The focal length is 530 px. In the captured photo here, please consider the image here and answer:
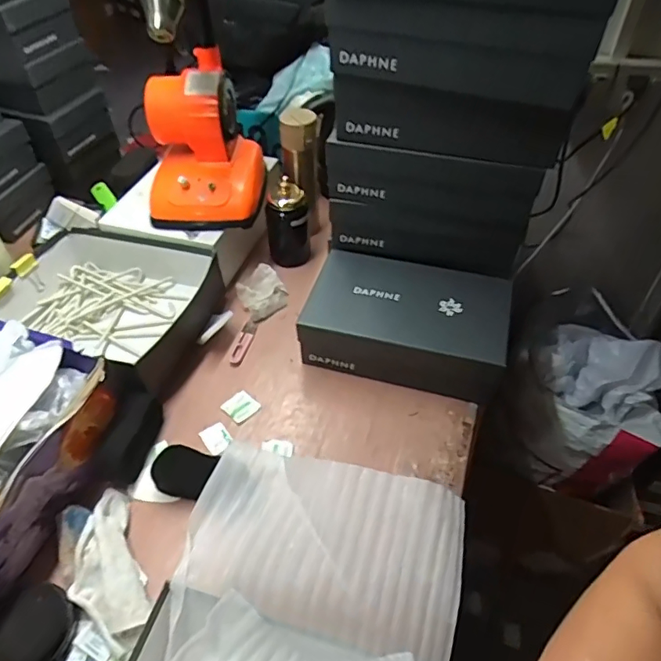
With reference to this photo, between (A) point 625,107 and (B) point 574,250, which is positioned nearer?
(A) point 625,107

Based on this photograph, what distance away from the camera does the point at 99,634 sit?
0.571 m

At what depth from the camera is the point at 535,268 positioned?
3.536 feet

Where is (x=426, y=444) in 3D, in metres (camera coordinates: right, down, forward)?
(0.134, 0.159, 0.734)

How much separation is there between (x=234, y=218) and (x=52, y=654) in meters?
0.628

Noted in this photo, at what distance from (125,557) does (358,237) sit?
0.553 m

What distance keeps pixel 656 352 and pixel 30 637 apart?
3.107 feet

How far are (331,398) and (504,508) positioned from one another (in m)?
0.516

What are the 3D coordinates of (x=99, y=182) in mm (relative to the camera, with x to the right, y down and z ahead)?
(-486, -313, 1111)

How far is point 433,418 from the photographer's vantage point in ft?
2.489

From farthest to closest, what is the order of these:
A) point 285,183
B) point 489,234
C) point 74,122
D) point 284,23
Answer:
point 284,23 > point 74,122 > point 285,183 > point 489,234

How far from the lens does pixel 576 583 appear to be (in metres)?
1.097

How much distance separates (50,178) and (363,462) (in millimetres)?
877

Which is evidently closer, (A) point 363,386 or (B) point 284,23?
(A) point 363,386

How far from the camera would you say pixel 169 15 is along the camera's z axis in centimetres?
64.2

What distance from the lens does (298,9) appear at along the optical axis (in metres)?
1.123

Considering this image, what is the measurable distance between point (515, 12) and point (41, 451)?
2.256ft

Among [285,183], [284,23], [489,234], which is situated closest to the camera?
[489,234]

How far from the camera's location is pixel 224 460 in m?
0.622

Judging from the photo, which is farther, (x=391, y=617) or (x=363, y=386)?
(x=363, y=386)

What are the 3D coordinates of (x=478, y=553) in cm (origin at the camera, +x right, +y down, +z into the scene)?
(32.5, 49.1, 116.1)

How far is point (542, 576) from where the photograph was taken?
1127mm

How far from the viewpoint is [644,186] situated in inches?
40.12
